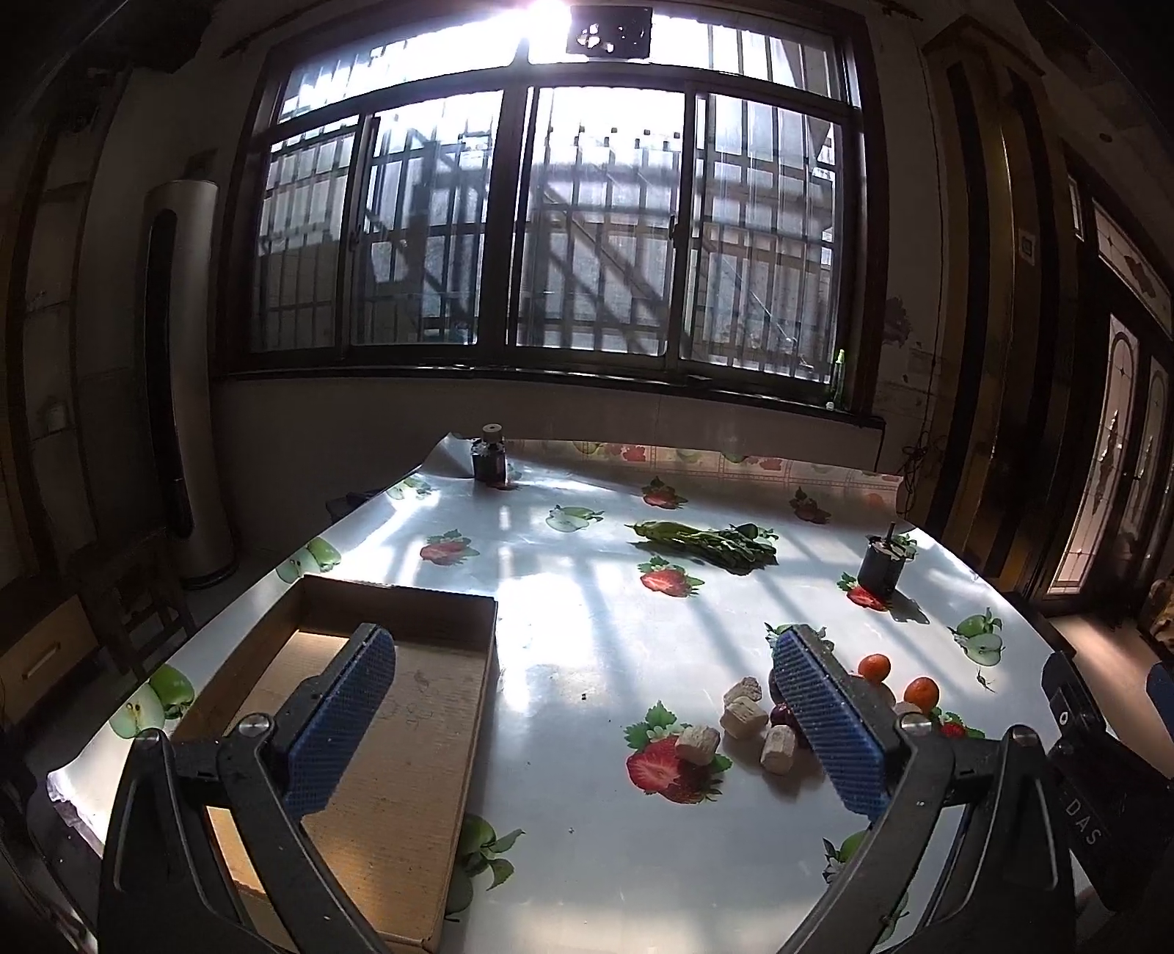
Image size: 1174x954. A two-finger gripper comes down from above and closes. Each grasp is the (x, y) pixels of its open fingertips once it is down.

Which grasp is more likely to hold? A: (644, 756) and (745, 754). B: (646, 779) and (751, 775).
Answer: A

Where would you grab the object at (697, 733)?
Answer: [[647, 732], [743, 768]]

